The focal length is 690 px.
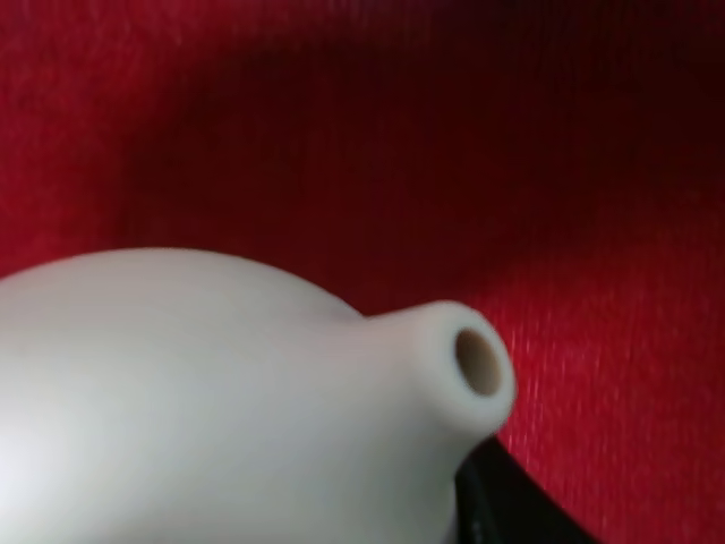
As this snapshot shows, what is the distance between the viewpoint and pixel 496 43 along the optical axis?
0.500 ft

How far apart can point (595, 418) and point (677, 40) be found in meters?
0.090

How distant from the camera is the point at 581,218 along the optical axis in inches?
6.36

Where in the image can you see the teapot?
(215, 397)

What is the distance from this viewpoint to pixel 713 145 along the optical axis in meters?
0.160

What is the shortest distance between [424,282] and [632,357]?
5.5cm

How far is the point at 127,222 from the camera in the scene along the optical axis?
0.155 meters

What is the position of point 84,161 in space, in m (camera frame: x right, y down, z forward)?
(-0.060, -0.023, 0.151)

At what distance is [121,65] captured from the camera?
0.485 ft

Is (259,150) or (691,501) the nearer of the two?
(259,150)

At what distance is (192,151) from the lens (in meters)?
0.152

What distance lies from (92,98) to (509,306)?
10.5 cm

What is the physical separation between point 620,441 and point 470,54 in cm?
10.1

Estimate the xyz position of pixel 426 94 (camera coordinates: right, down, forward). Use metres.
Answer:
(0.014, -0.039, 0.153)

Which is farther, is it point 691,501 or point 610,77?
point 691,501

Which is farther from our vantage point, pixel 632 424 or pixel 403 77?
pixel 632 424

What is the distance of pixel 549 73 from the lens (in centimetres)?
15.4

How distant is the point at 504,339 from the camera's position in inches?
6.55
